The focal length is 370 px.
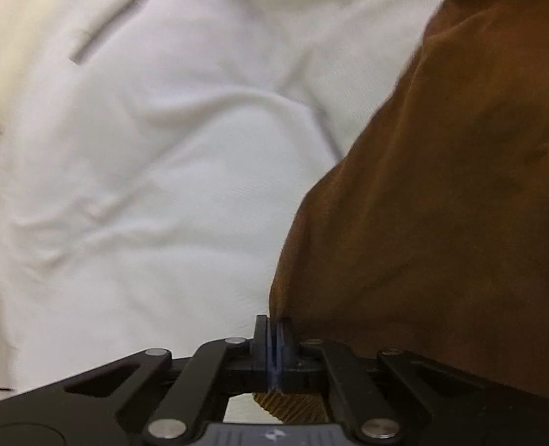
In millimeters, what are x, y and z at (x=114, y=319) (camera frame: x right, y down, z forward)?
(-162, 96, 334)

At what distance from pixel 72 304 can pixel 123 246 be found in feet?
0.50

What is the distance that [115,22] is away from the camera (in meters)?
0.37

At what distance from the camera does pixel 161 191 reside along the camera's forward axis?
1.034 ft

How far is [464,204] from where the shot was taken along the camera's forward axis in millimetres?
129

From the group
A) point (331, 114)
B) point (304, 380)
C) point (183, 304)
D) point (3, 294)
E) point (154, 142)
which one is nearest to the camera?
point (304, 380)

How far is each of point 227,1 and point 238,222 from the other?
21.6 cm

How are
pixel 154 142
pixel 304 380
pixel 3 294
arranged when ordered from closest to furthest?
pixel 304 380
pixel 154 142
pixel 3 294

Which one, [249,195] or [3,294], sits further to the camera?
[3,294]

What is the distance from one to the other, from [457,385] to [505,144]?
0.10 meters

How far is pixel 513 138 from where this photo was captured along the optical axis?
116 mm

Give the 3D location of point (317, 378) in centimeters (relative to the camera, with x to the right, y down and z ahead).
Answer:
(1.2, 4.2, 9.2)

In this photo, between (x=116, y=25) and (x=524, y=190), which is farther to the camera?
(x=116, y=25)

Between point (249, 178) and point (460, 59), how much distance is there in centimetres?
16.1

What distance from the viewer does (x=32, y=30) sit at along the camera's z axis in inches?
33.09

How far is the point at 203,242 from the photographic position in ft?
0.88

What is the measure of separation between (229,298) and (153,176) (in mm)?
154

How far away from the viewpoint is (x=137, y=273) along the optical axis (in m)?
0.32

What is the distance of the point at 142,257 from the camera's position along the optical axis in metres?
0.32

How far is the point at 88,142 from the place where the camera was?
0.38m

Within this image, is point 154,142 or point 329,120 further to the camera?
point 154,142

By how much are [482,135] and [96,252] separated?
0.39 m

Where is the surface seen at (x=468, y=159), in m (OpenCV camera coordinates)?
(0.077, -0.026, 0.128)
